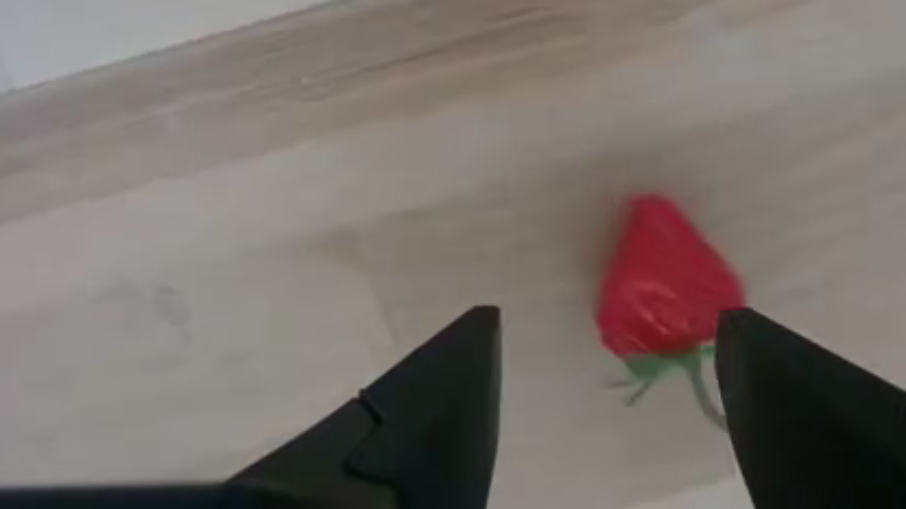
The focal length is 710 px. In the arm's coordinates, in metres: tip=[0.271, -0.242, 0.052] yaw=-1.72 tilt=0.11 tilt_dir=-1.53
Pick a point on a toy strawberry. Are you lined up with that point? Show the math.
Toy strawberry: at (664, 285)
Where the gripper would land: (567, 221)
Gap right in the image ≈ 0.020 m
Gap up in the image ≈ -0.009 m
Image right, in the arm's axes = (cos(yaw), sin(yaw)) = (cos(-1.72), sin(-1.72)) = (-0.149, -0.989)
Image up, in the arm's axes = (-sin(yaw), cos(yaw)) = (0.989, -0.149)
Move = gap right × image right + gap up × image up = 0.020 × (-0.149, -0.989) + (-0.009) × (0.989, -0.149) = (-0.012, -0.018) m
Target = tip + move = (0.271, -0.242) + (-0.012, -0.018) = (0.259, -0.260) m
Distance to move = √((-0.012)² + (-0.018)²) = 0.022 m
Lined up (within 0.02 m)? 0.022 ≥ 0.02, so no
